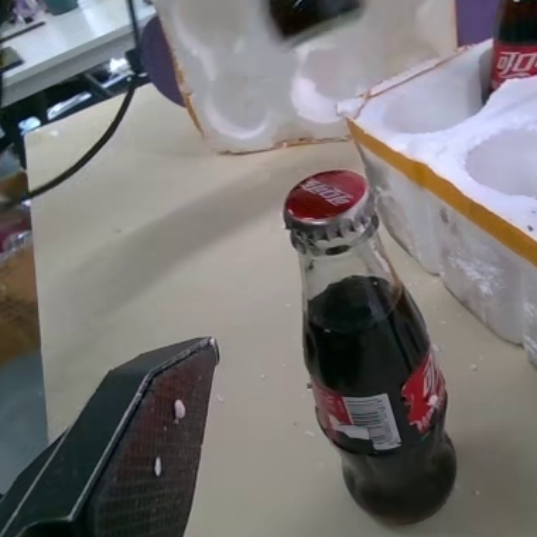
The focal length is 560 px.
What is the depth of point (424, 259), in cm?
36.7
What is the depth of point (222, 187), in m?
0.544
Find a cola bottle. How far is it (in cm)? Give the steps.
Pixel: (380, 394)
Endpoints: (305, 360), (427, 335)
Apparent span = √((427 - 305)² + (360 - 335)²) = 125 px
Physical span ≈ 4.6 cm
Depth = focal length × physical span / apparent span = 560 × 4.6 / 125 = 20.6 cm
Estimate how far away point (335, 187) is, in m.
0.179
